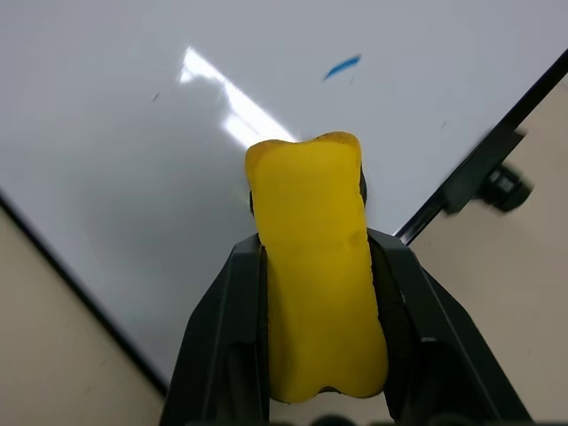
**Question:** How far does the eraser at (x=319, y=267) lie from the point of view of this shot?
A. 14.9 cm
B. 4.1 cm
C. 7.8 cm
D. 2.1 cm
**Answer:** C.

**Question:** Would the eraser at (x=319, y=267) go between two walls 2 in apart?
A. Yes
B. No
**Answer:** A.

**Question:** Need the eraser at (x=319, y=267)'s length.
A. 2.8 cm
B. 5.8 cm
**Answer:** B.

